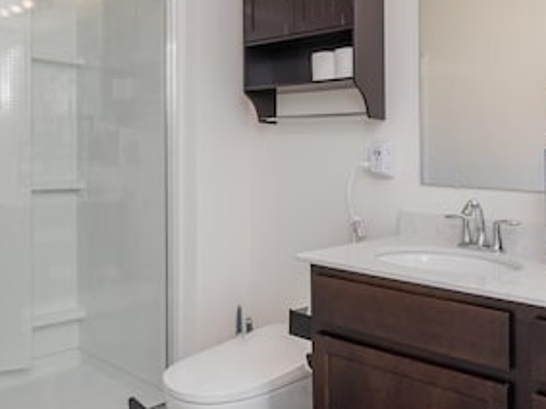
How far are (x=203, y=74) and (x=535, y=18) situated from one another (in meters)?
1.36

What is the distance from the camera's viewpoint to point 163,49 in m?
2.54

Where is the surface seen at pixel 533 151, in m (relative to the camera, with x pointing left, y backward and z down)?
(-0.82, -1.72, -0.17)

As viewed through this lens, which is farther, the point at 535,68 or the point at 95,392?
the point at 95,392

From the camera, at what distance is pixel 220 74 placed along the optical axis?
2.52 m

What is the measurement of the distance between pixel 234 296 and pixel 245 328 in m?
0.15

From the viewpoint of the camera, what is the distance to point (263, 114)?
8.19 ft

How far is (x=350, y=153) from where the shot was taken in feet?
7.36

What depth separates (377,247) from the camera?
1.84 metres

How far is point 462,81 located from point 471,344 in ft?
3.13

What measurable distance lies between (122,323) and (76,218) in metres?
0.53

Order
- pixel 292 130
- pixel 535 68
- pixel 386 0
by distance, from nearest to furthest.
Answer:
pixel 535 68
pixel 386 0
pixel 292 130

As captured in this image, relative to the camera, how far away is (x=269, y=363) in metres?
1.97

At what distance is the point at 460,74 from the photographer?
188 cm

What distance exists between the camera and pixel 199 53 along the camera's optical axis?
2.45m

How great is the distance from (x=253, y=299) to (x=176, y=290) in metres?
0.35

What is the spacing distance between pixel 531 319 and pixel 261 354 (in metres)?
1.07

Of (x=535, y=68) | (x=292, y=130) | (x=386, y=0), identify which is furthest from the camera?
(x=292, y=130)

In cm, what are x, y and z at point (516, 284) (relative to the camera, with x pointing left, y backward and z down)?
(-57, -131, 19)

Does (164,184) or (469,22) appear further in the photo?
(164,184)

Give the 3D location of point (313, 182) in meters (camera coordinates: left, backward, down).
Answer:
(-0.18, -2.39, -0.10)

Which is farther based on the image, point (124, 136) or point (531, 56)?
point (124, 136)

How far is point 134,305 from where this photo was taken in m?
2.73
